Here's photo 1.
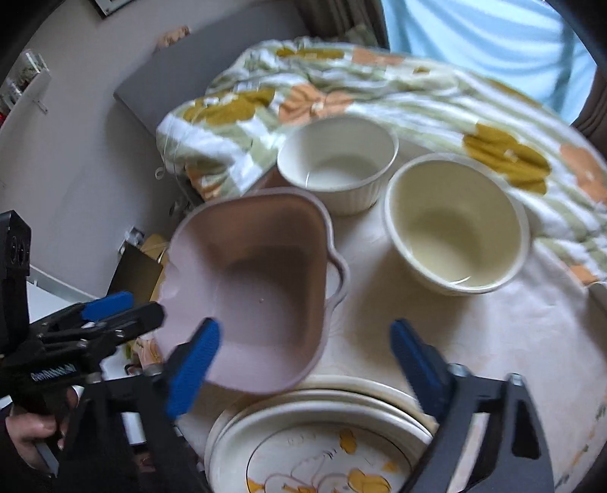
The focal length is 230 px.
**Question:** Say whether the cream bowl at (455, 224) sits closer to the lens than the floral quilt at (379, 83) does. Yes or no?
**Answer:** Yes

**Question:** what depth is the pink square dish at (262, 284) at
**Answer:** Around 21.3cm

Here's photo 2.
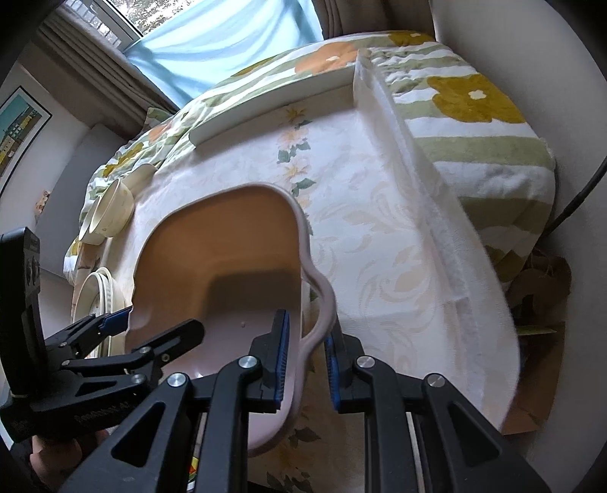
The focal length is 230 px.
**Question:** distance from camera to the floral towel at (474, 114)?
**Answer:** Around 33.8cm

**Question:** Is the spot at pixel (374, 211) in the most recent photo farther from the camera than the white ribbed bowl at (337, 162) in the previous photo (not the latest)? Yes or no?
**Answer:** No

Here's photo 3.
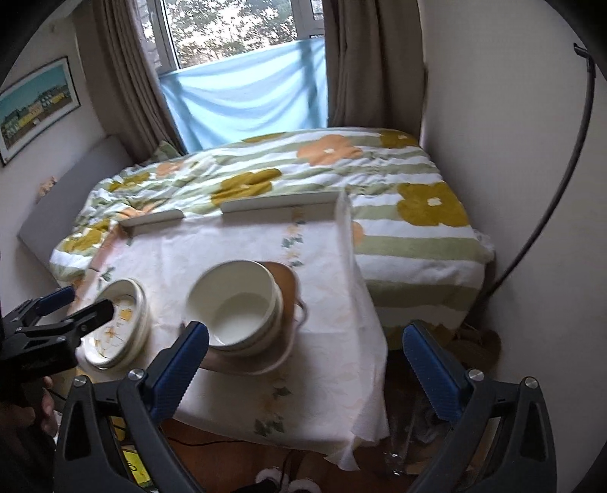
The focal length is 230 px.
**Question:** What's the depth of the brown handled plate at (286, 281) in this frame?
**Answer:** Around 26.4cm

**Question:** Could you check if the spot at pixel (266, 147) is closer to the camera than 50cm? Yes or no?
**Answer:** No

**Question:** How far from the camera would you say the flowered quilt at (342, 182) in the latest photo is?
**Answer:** Around 82.2cm

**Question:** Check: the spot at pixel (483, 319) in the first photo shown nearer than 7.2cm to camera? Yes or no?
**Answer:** No

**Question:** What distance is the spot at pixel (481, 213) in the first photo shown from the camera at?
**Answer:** Around 14.6cm

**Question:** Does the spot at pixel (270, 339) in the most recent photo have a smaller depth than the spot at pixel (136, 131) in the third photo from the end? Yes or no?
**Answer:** Yes

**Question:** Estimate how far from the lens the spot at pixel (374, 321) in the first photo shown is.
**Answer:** Around 17.4cm

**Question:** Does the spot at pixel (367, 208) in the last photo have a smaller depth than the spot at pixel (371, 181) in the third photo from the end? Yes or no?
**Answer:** No

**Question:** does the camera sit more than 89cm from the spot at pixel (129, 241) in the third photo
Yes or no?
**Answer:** No

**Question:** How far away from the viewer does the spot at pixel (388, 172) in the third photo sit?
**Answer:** Around 83.3cm

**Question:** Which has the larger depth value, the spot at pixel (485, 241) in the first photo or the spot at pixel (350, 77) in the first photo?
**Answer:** The spot at pixel (350, 77) in the first photo

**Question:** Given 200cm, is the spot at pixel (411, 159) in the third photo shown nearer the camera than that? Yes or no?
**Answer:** Yes

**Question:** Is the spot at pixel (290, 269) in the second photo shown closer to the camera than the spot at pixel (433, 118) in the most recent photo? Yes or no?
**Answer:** Yes

